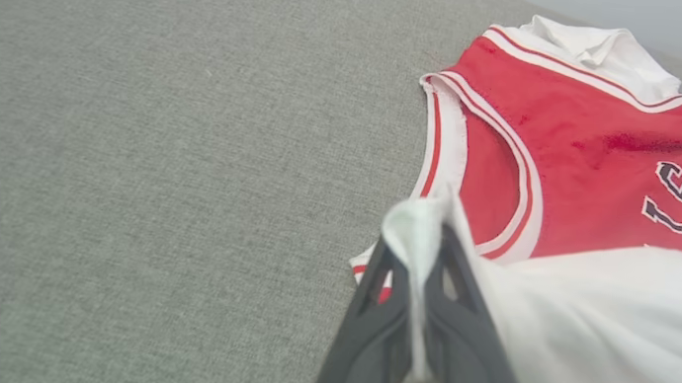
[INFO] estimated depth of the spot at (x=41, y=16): 0.311 m
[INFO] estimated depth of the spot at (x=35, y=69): 0.280 m
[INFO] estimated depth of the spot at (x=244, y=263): 0.218 m
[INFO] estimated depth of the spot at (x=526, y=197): 0.246 m
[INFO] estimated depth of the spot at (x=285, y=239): 0.225 m
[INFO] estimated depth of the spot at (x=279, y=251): 0.222 m
